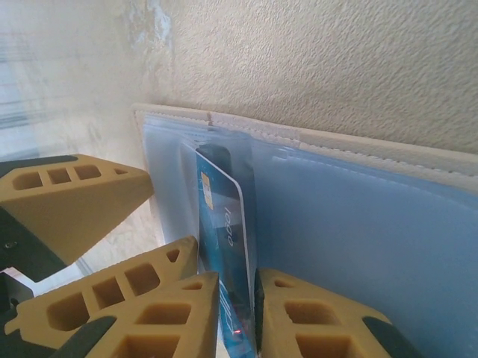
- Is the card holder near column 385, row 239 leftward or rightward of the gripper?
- Right.
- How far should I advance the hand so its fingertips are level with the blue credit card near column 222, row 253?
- 0.6 cm.
